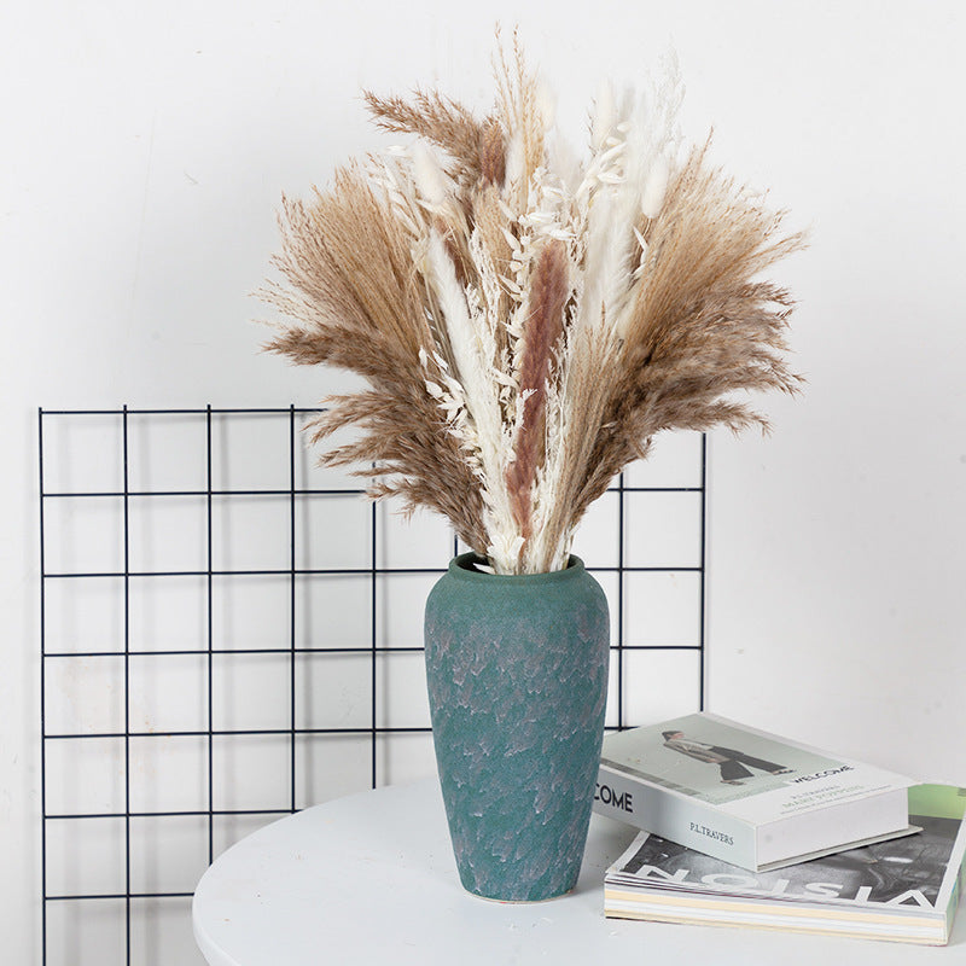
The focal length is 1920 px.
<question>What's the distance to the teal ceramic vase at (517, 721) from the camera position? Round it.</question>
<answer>139 cm</answer>
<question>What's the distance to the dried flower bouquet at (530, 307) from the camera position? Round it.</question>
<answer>137 cm</answer>
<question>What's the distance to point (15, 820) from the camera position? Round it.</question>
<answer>182 cm</answer>
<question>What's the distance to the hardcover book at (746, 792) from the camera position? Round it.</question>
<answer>147 cm</answer>
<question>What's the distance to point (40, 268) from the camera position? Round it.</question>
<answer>177 cm</answer>
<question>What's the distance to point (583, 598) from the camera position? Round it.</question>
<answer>141 cm</answer>
